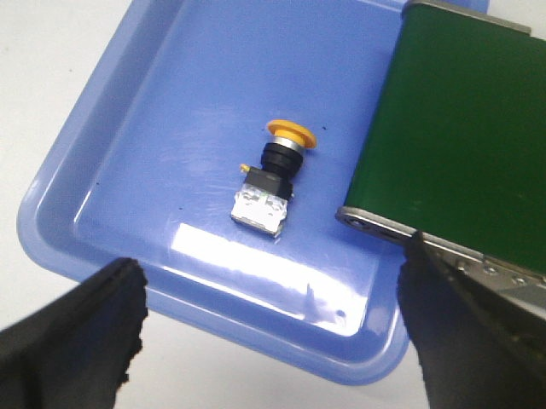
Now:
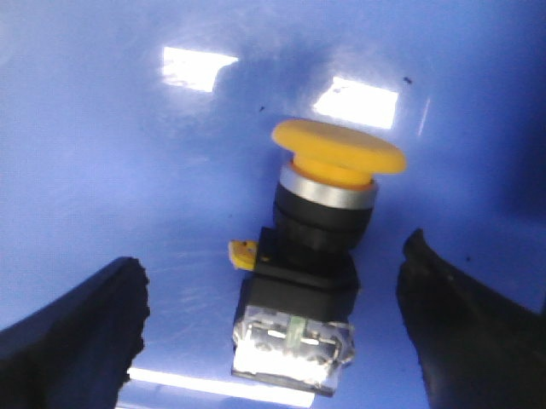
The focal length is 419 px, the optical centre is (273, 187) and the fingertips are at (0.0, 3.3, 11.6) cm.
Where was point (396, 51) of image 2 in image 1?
[320, 117]
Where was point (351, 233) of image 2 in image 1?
[293, 162]
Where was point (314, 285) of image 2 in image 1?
[274, 179]
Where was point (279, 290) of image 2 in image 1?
[258, 179]
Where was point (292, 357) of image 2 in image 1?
[259, 212]
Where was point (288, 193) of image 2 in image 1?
[270, 143]
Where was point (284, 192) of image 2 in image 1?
[268, 144]
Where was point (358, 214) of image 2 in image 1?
[297, 154]
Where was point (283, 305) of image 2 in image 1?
[259, 185]
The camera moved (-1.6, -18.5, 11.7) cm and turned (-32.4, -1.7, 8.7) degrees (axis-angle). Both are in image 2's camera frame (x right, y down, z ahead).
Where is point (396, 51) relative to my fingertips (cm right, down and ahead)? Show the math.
Match in image 1: (320, 117)
Lens distortion: small
Corrected for the turn = (320, 117) rotated by (32.4, 1.7, -8.7) degrees = (313, -200)
Parallax in y = -200 - 51 = -251 px
Pixels from centre = -200 - 187 = -387 px
Depth = (focal length × move down - pixels from centre × move ahead) / parallax = (419 × (-18.5) - (-387) × 11.7) / (-251) = (-7751.5 - (-4527.9)) / (-251) = -3223.6 / (-251) = 12.8 cm
Right of the camera = (x - centre x) × depth / focal length = (396 - 273) × 12.8 / 419 = 3.8 cm
Down from the camera = (y - centre y) × depth / focal length = (51 - 187) × 12.8 / 419 = -4.2 cm
Offset = (right, down, depth) - fingertips = (3.8, -4.2, 12.8) - (0.0, 3.3, 11.6) = (3.8, -7.5, 1.2) cm
Between the fingers? no
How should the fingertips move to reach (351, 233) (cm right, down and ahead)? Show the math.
Match in image 1: (293, 162)
Lens distortion: small
Corrected for the turn = (293, 162) rotated by (32.4, 1.7, -8.7) degrees = (286, -120)
Parallax in y = -120 - 233 = -353 px
Pixels from centre = -120 - 187 = -307 px
Depth = (focal length × move down - pixels from centre × move ahead) / parallax = (419 × (-18.5) - (-307) × 11.7) / (-353) = (-7751.5 - (-3591.9)) / (-353) = -4159.6 / (-353) = 11.8 cm
Right of the camera = (x - centre x) × depth / focal length = (351 - 273) × 11.8 / 419 = 2.2 cm
Down from the camera = (y - centre y) × depth / focal length = (233 - 187) × 11.8 / 419 = 1.3 cm
Offset = (right, down, depth) - fingertips = (2.2, 1.3, 11.8) - (0.0, 3.3, 11.6) = (2.2, -2.0, 0.2) cm
Between the fingers? no
